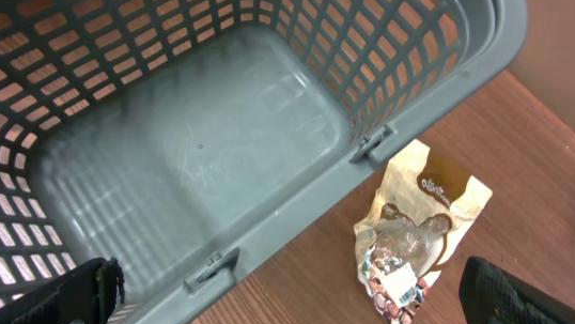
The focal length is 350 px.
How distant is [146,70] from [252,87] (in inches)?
5.26

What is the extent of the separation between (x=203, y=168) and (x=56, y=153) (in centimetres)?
17.4

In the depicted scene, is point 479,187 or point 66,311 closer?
point 66,311

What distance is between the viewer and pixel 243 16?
460mm

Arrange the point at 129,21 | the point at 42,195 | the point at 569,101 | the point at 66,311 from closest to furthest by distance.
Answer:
the point at 66,311 < the point at 129,21 < the point at 42,195 < the point at 569,101

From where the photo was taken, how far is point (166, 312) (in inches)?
5.87

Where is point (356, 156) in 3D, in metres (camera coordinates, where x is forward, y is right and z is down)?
(0.181, 0.036, -0.003)

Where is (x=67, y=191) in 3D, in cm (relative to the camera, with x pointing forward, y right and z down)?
(40.0, -25.5, 3.5)

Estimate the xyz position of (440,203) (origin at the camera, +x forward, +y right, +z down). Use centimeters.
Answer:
(43.9, 19.4, 5.3)

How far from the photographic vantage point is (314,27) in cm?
40.6

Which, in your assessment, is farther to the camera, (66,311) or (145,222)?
(145,222)

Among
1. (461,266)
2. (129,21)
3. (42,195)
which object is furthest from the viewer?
(461,266)

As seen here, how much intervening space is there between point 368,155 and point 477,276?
0.099 metres

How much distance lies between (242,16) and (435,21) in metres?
0.271

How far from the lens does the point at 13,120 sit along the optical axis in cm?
35.6

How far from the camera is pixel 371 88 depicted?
1.264 ft

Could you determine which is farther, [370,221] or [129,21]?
[370,221]

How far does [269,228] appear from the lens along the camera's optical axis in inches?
6.71

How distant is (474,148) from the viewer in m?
0.507

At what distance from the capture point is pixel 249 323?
405mm

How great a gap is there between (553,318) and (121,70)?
1.437 ft

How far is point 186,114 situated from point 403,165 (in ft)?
0.921

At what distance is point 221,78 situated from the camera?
0.458 m
